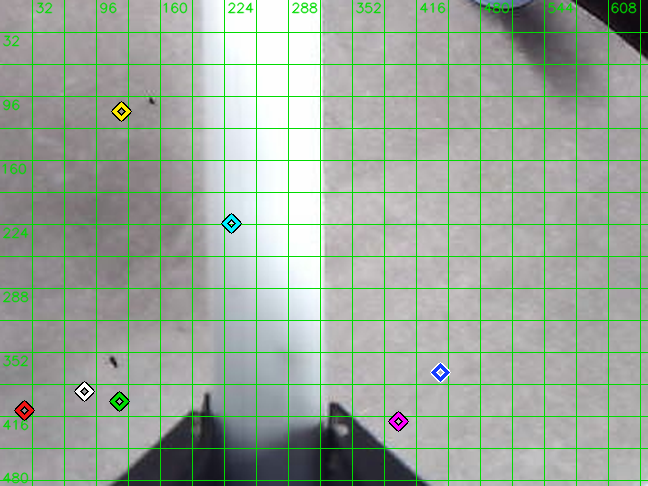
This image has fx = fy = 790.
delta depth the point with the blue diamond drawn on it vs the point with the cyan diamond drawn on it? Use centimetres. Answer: 23.5 cm
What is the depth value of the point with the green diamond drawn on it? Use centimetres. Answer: 31.7 cm
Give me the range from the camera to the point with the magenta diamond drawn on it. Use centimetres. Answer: 33.8 cm
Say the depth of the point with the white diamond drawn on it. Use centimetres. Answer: 31.5 cm
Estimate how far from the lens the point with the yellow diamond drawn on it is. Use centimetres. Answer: 35.8 cm
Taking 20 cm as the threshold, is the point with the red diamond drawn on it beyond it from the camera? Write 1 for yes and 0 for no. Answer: 1
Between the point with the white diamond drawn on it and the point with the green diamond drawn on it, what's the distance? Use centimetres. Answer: 1.5 cm
